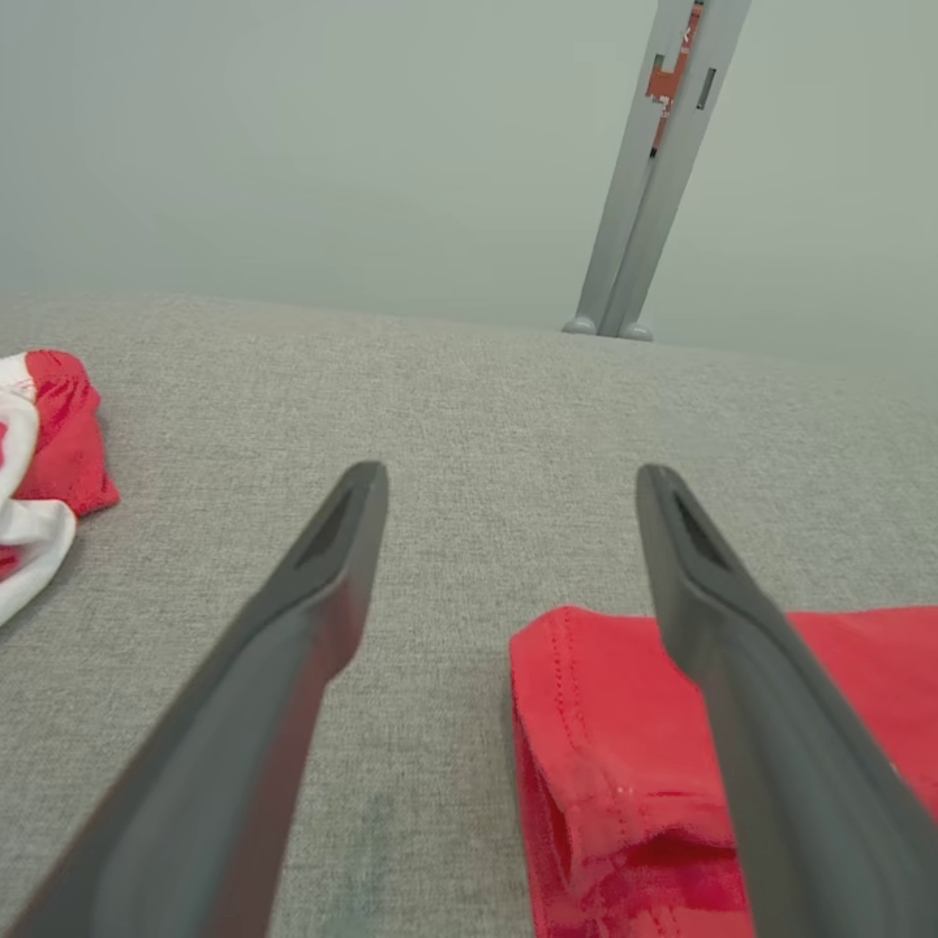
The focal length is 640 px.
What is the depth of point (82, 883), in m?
0.05
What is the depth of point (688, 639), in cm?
8.3
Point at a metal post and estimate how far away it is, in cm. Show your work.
Location: (654, 170)
Edge pixels: (618, 154), (689, 175)
Size in the image = sqrt((689 - 618)^2 + (175 - 154)^2) = 74 px
Real size: about 7.6 cm
Distance from the camera = focal length * real size / size in the image = 640 * 7.6 / 74 = 65.7 cm
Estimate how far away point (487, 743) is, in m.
0.18
